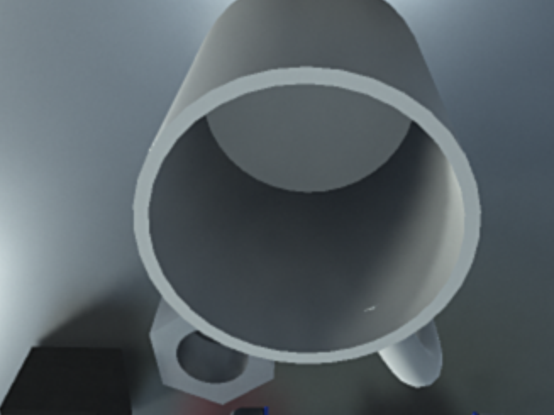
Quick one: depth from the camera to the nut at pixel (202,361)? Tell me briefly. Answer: Somewhere near 0.243 metres.
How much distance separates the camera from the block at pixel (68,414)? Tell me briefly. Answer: 0.228 metres.
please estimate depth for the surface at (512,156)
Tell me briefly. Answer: Estimated at 0.210 metres.
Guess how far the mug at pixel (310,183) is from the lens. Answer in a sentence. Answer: It's about 0.213 metres away.
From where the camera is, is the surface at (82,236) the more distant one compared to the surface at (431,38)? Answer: yes
